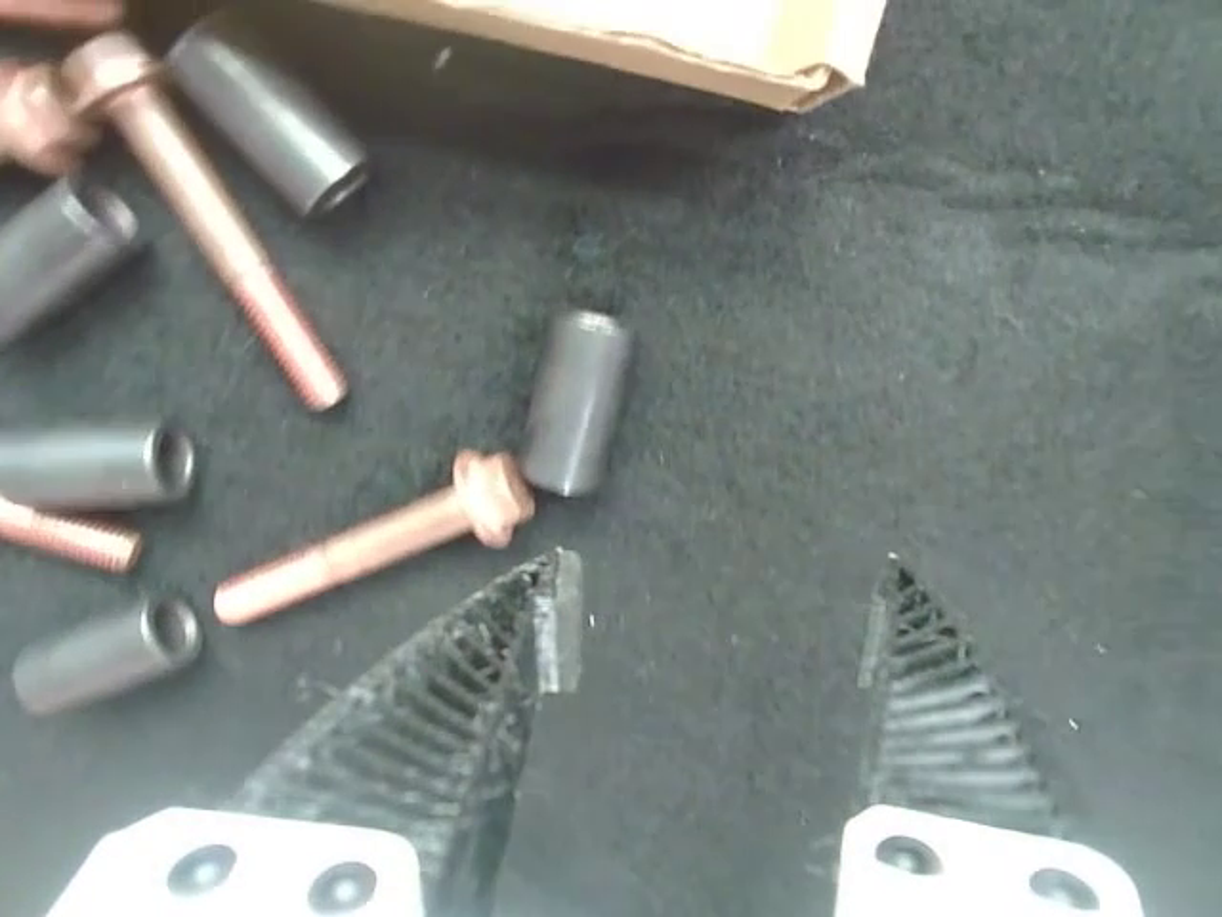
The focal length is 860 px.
camera-to-lone sleeve distance = 17.6 centimetres
camera-to-bolt distance = 18.5 centimetres
max dimension of the lone sleeve = 3.9 centimetres
